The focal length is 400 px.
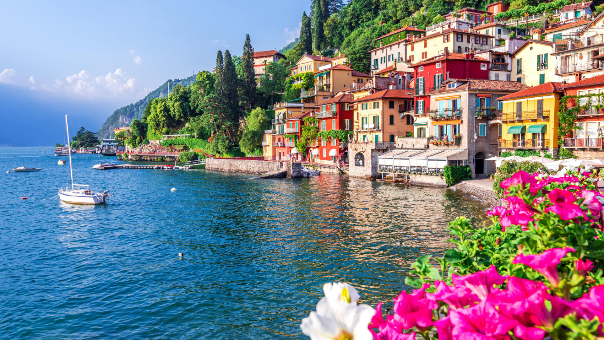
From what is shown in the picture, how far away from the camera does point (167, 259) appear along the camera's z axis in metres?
20.1

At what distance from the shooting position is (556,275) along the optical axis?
211 cm

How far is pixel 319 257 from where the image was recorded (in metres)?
19.2

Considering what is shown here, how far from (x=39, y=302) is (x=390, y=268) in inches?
557

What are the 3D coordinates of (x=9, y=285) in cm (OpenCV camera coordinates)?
(-1291, 510, 1720)

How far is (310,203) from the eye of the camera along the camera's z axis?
3493 centimetres

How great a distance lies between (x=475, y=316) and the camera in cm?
196

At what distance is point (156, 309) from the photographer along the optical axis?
14.3 meters

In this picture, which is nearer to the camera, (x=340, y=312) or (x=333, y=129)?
(x=340, y=312)

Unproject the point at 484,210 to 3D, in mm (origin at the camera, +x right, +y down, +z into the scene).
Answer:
(13067, 2875, 29178)

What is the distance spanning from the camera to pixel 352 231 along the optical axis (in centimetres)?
2414

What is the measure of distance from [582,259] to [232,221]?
27.3 m

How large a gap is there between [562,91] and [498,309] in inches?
1669

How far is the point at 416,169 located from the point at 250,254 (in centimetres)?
2866

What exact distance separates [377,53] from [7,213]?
2502 inches

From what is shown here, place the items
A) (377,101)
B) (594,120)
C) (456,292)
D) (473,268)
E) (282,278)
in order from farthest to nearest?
(377,101) > (594,120) > (282,278) > (473,268) > (456,292)

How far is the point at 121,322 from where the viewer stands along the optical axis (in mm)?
13417

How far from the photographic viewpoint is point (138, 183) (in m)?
55.9

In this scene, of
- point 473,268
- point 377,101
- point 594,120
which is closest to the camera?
point 473,268

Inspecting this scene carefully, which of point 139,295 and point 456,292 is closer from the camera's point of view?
point 456,292

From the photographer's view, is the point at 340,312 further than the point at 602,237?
No

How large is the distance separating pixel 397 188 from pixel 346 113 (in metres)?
21.1

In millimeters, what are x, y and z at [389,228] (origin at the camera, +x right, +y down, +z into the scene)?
(5255, 3537, 24370)
